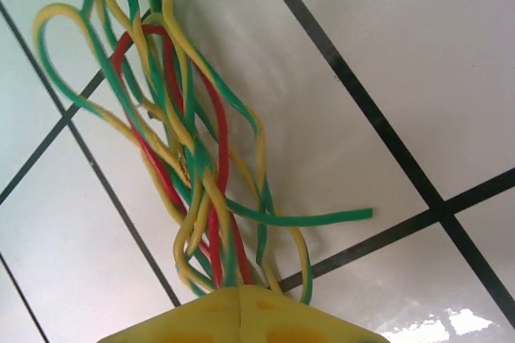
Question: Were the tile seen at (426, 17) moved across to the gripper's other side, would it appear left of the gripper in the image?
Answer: yes

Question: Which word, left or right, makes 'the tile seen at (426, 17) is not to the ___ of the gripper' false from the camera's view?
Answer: right

